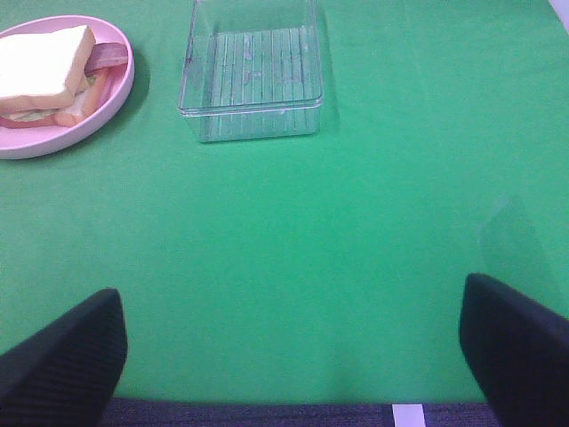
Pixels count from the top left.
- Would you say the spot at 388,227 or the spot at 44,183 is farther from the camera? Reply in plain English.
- My answer is the spot at 44,183.
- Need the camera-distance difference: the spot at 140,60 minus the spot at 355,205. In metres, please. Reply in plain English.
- by 0.134 m
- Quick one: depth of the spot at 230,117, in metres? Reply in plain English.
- It's 0.423 m away.
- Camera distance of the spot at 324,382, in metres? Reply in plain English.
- Estimated at 0.308 m.
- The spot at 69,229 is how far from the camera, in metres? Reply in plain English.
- Maybe 0.396 m.
